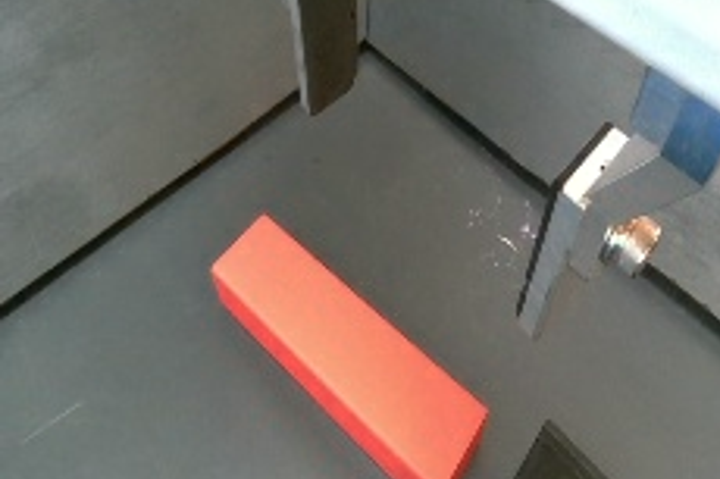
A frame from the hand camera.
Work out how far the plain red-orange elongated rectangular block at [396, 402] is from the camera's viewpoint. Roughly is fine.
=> 0.23 m.
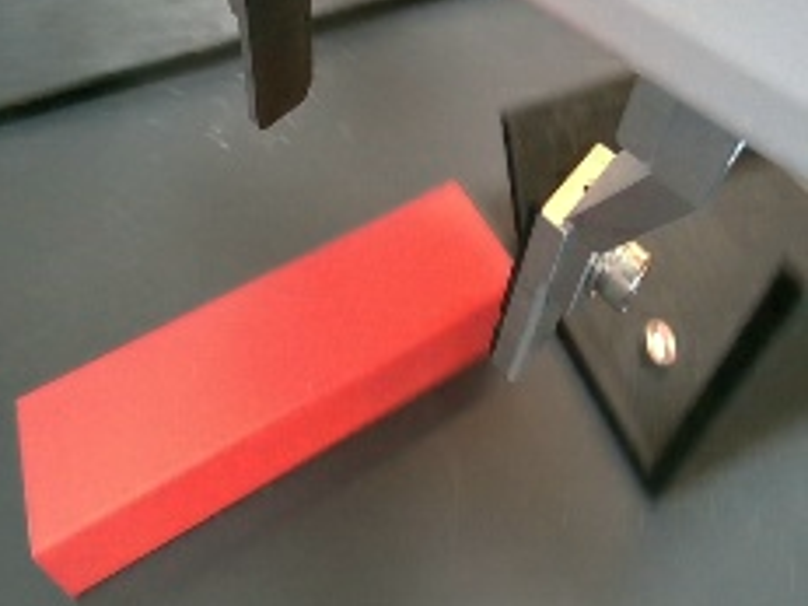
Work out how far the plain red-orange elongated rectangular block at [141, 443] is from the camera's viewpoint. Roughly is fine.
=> 0.15 m.
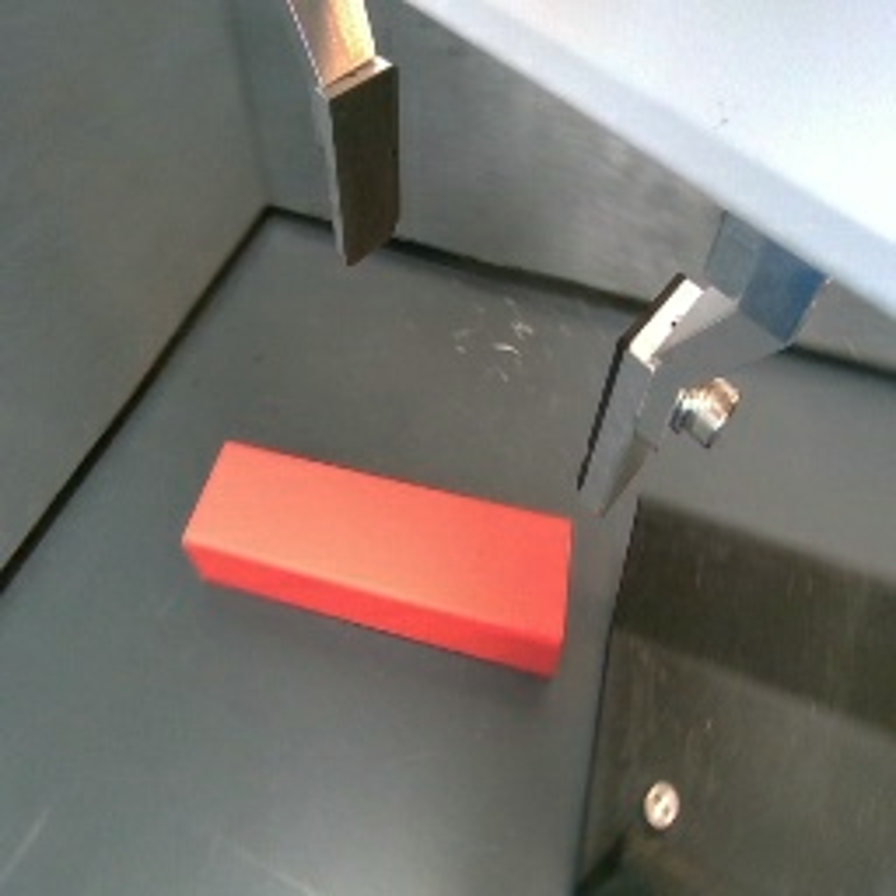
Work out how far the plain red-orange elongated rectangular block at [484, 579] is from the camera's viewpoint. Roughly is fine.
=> 0.21 m.
